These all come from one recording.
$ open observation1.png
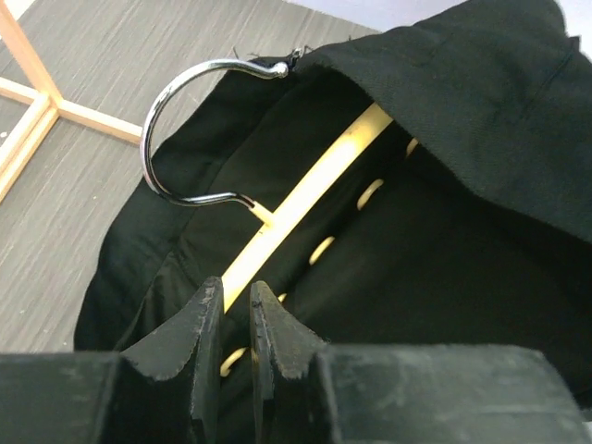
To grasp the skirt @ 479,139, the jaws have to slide right.
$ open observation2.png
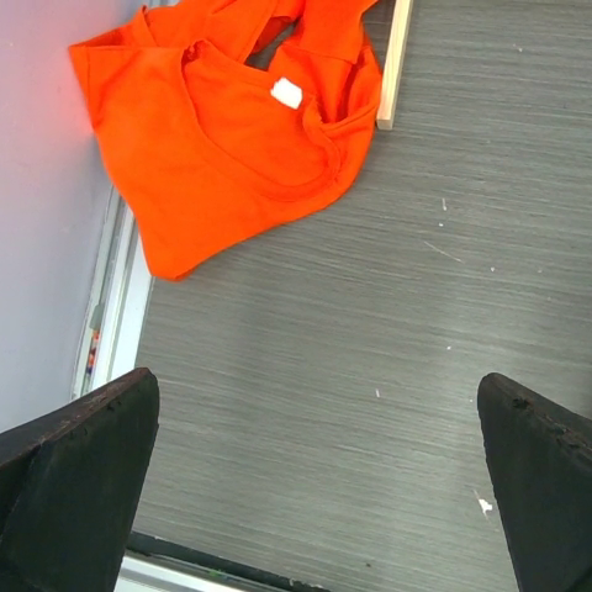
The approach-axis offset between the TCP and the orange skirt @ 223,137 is 30.2 cm.
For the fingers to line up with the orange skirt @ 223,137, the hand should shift 8.1 cm to the left.
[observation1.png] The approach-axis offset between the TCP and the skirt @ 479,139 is 3.5 cm.
